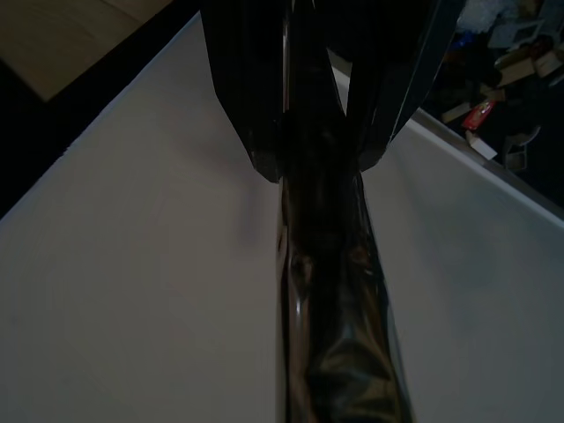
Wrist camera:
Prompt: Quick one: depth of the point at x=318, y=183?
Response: 0.073 m.

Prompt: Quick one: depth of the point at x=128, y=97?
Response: 0.407 m.

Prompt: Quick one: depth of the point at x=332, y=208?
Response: 0.070 m.

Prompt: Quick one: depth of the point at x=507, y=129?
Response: 0.716 m.

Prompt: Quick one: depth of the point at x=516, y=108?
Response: 0.684 m.

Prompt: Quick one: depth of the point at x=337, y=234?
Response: 0.068 m.

